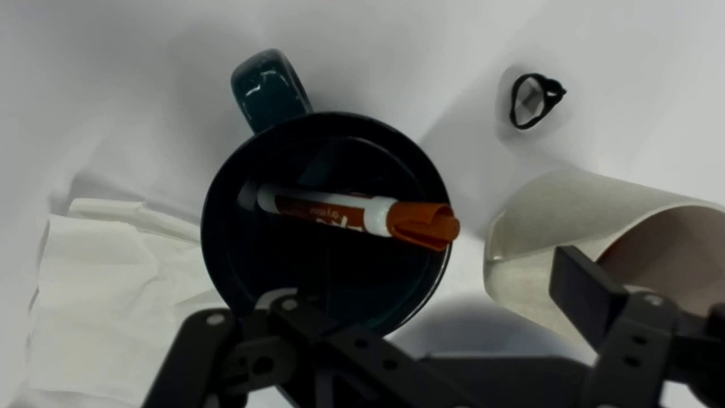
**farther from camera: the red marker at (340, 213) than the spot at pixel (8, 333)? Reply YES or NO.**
NO.

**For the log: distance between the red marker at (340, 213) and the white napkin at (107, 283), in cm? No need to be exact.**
Approximately 17cm.

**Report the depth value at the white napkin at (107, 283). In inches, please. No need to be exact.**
Approximately 10in.

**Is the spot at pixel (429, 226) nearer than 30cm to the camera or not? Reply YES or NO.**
YES.

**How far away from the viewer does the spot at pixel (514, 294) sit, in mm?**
Approximately 199mm.

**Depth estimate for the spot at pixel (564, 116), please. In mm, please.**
Approximately 262mm.

